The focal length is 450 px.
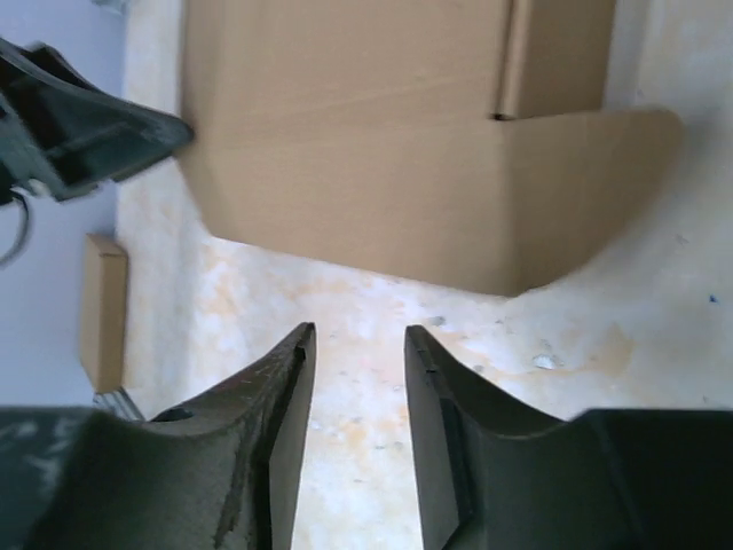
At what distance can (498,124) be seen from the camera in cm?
13.1

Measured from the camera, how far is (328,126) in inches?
7.41

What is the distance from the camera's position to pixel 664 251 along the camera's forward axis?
0.503 ft

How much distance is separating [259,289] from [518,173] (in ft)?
0.845

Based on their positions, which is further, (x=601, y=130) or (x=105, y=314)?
(x=105, y=314)

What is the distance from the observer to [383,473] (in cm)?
25.6

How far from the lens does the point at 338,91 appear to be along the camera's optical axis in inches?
7.15

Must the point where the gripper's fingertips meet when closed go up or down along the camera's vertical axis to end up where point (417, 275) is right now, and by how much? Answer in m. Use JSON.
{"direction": "up", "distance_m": 0.021}

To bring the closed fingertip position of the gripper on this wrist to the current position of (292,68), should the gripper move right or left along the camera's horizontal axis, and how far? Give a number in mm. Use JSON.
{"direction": "left", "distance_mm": 30}

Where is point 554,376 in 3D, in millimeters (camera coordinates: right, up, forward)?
(77, -40, 182)

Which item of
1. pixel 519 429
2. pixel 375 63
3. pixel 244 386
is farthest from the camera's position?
pixel 375 63

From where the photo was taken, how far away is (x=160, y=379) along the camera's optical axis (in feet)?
1.722

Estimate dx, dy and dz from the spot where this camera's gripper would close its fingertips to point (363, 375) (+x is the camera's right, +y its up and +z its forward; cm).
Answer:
(0.2, -3.7, 11.8)

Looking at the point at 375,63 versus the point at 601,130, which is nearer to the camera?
the point at 601,130

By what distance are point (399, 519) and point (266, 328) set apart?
16.8 cm

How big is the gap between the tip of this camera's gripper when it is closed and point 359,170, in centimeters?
7.0

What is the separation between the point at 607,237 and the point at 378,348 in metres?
0.139

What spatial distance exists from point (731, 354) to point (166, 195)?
1.667 ft

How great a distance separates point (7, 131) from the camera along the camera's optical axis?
0.802ft

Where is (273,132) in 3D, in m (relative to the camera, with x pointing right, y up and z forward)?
(-0.046, 0.072, 0.219)

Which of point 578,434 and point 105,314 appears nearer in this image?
point 578,434

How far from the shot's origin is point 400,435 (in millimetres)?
245

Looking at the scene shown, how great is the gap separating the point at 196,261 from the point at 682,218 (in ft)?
1.315

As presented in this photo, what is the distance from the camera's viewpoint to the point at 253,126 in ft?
0.760

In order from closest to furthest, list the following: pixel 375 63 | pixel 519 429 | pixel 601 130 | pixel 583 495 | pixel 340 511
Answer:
pixel 583 495 < pixel 519 429 < pixel 601 130 < pixel 375 63 < pixel 340 511

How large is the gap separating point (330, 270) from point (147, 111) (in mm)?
147

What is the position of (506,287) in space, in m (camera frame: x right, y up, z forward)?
(0.045, -0.003, 0.145)
